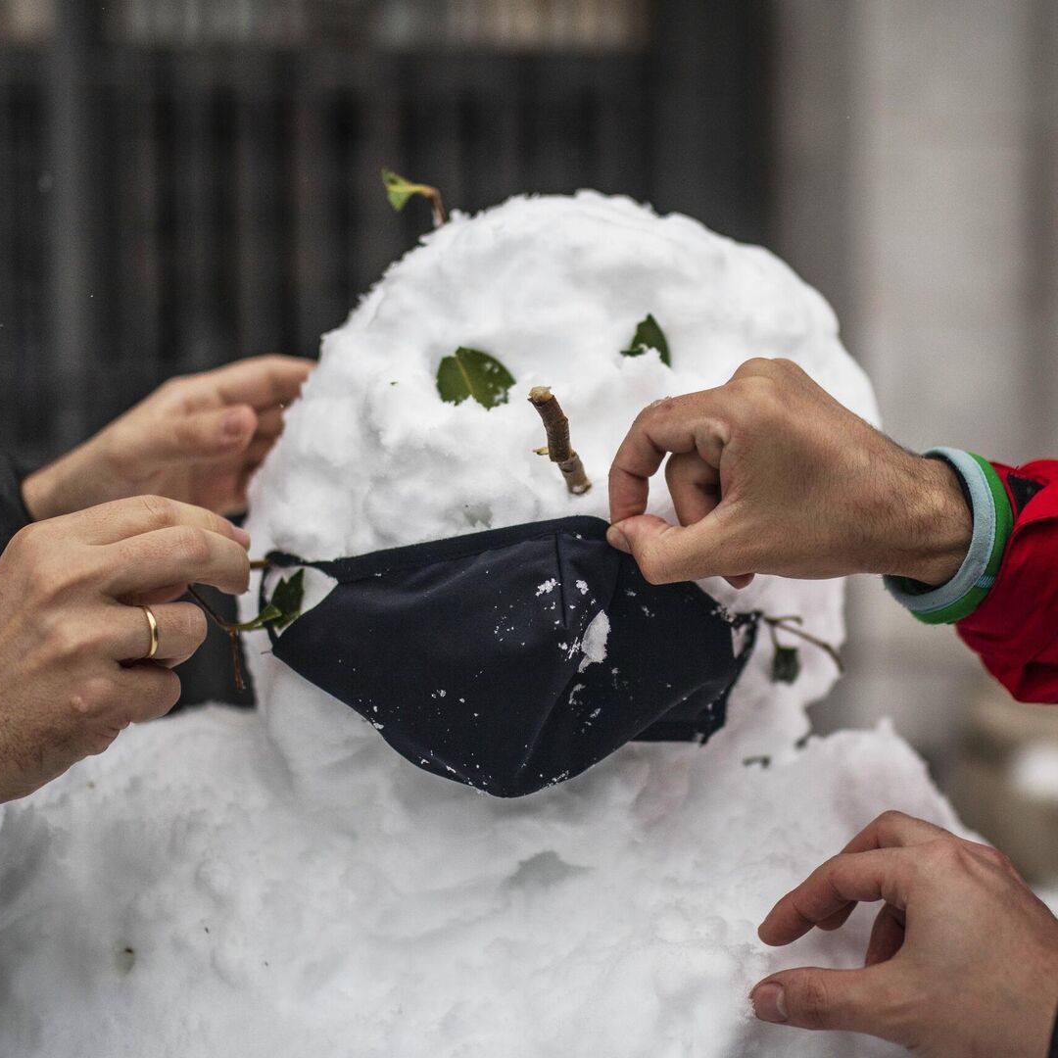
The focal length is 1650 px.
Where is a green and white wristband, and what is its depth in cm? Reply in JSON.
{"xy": [981, 547], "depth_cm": 67.7}
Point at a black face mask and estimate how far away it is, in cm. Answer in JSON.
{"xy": [514, 653], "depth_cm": 64.0}
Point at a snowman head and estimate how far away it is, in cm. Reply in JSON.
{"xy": [480, 435], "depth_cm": 66.3}
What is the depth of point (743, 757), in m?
0.761
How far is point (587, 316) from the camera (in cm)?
68.4
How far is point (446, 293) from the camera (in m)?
0.697
